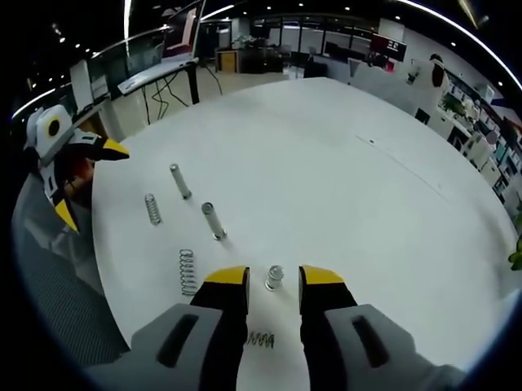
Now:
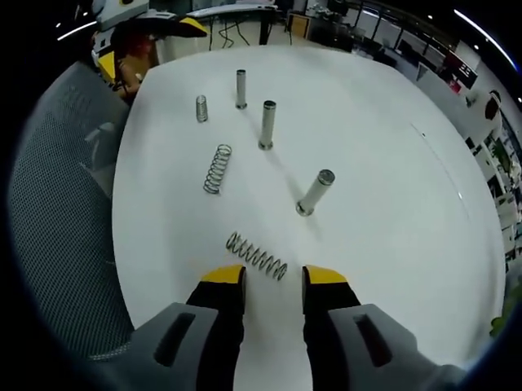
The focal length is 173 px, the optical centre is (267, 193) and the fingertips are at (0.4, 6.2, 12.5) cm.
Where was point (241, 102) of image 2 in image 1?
[185, 192]
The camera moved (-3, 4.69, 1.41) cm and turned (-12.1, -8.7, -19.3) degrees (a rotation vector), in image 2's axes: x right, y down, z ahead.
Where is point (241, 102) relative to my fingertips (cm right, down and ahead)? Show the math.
Same point in image 1: (185, 192)
Lens distortion: too large to triangulate
Estimated depth ≈ 21.7 cm
Right of the camera ≈ -3.7 cm
Down from the camera ≈ -12.9 cm
Offset = (right, down, depth) - fingertips = (-3.7, -12.9, 21.7) - (0.4, 6.2, 12.5) = (-4.1, -19.1, 9.2) cm
Between the fingers? no
